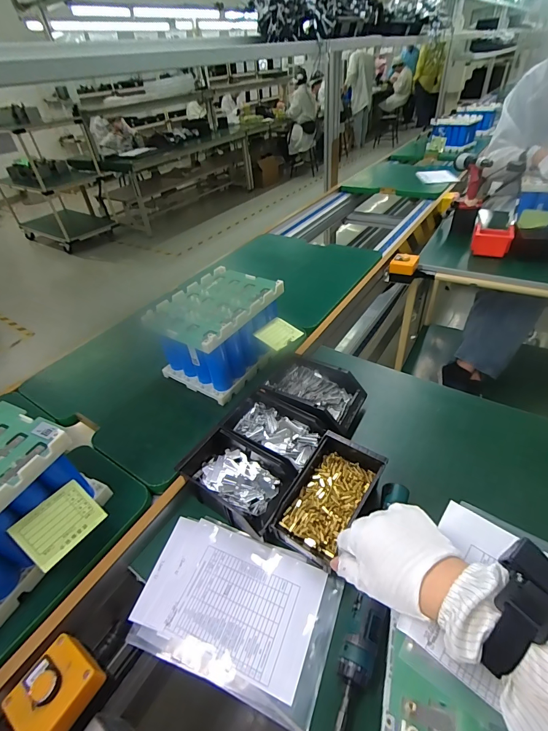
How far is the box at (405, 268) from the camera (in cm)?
110.7
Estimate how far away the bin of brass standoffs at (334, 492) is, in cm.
53.4
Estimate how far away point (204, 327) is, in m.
0.67
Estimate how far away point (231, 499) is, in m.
0.53
